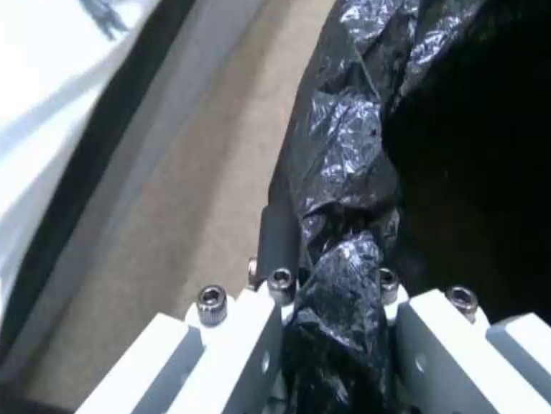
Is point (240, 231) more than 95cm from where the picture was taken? No
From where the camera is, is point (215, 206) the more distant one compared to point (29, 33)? Yes
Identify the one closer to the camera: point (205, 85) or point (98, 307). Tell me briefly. Looks like point (98, 307).
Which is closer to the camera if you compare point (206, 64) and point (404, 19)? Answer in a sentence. Point (404, 19) is closer to the camera.
